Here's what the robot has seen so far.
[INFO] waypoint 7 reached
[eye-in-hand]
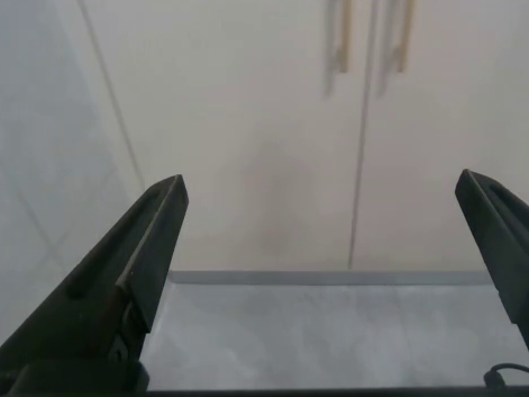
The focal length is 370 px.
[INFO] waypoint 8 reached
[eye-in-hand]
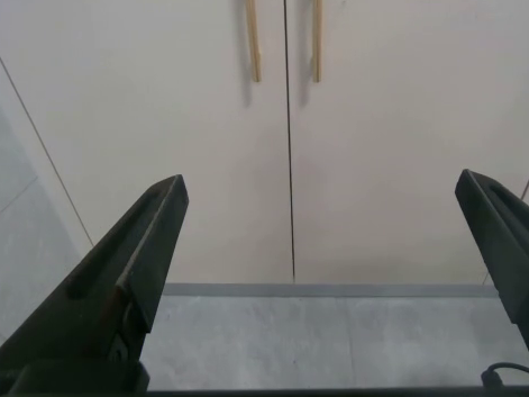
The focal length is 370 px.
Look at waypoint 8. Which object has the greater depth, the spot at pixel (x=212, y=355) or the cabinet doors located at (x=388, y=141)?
the spot at pixel (x=212, y=355)
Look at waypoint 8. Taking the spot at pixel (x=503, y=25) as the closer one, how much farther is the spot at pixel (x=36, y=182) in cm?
around 21.9 cm
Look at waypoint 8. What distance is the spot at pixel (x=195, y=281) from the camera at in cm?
around 80.4 cm
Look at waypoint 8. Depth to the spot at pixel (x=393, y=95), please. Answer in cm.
around 52.2 cm
